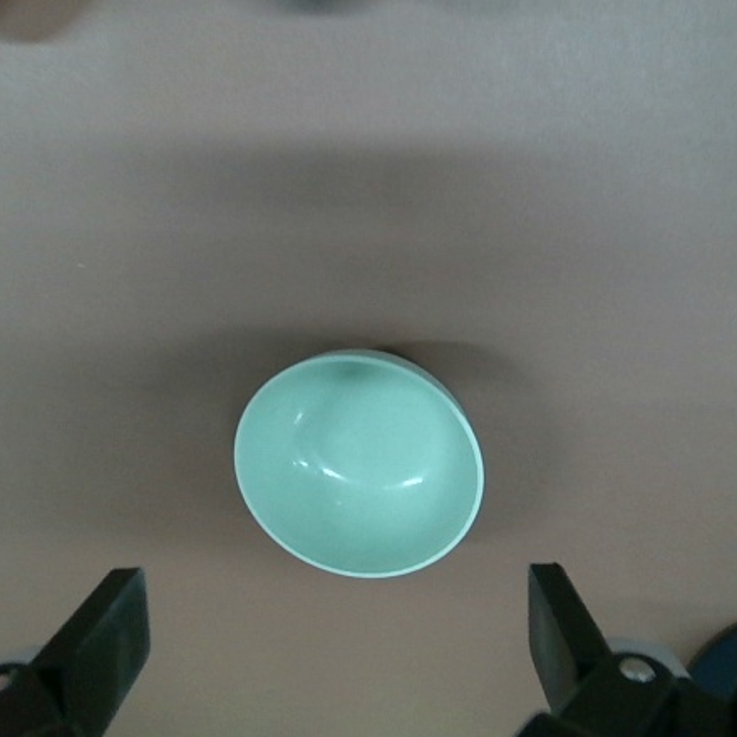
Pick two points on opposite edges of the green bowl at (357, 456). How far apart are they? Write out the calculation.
True size ≈ 13.2 cm
Opposite edges: (306, 361), (411, 571)
Apparent size = √((411 - 306)² + (571 - 361)²) = 235 px
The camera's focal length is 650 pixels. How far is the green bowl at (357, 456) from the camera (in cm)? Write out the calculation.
Distance from the camera = focal length × true size / apparent size = 650 × 13.2 / 235 = 36.5 cm
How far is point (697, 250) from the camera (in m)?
0.330
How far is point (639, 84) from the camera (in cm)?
30.9
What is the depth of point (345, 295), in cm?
36.8
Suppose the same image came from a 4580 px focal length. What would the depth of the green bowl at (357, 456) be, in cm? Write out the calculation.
Distance from the camera = focal length × true size / apparent size = 4580 × 13.2 / 235 = 257.3 cm
